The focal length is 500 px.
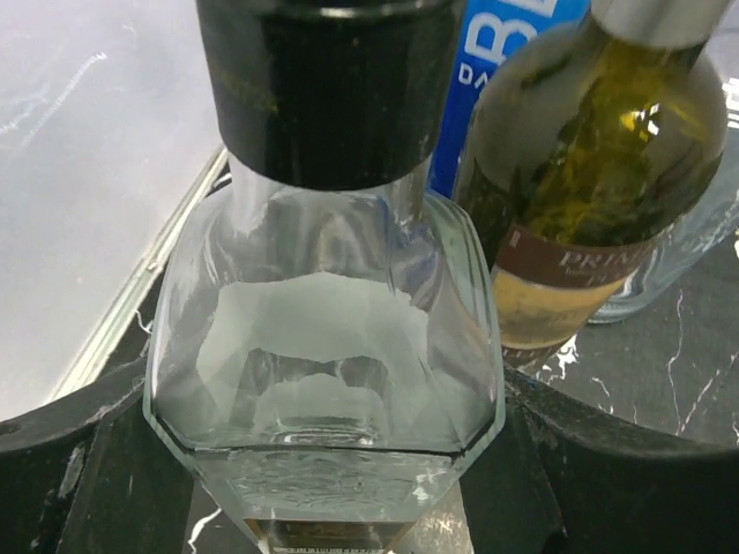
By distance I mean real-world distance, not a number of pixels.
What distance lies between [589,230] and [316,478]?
0.11 m

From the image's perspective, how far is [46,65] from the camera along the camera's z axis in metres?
0.26

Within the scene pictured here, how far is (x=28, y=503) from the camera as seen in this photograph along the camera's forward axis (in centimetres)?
5.8

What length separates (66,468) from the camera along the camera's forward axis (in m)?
0.07

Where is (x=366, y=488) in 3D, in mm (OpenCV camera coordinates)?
(-1, 41, 95)

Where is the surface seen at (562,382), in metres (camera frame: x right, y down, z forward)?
(0.115, 0.063, 0.307)

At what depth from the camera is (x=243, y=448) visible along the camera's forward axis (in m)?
0.08

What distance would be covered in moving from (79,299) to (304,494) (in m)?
0.30

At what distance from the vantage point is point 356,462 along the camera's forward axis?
0.08 m

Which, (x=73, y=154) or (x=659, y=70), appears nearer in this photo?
(x=659, y=70)

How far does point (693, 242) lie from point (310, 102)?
0.27 metres

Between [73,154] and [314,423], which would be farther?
[73,154]

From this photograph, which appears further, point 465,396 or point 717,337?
point 717,337

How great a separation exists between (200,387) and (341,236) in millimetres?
36

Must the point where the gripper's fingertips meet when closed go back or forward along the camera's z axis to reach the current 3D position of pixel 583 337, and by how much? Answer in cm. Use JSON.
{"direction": "forward", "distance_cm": 17.2}

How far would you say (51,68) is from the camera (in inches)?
10.28

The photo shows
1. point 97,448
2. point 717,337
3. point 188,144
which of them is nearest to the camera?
point 97,448

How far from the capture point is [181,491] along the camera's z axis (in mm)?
118

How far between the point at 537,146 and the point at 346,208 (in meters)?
0.09

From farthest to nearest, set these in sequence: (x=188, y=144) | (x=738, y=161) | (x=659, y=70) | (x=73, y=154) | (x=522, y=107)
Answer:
(x=188, y=144)
(x=73, y=154)
(x=738, y=161)
(x=522, y=107)
(x=659, y=70)

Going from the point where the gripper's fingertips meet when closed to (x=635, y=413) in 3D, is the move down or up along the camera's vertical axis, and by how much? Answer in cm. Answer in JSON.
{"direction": "down", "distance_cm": 6.0}

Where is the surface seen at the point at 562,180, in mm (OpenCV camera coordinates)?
(54, -27, 145)

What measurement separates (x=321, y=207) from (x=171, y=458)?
68 mm

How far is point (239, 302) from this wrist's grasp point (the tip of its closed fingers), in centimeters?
6.5

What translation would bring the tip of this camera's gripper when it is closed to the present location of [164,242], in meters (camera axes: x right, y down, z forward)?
(-0.146, -0.046, 0.229)

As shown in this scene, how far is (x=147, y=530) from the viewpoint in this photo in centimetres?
9.6

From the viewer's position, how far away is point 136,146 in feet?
1.13
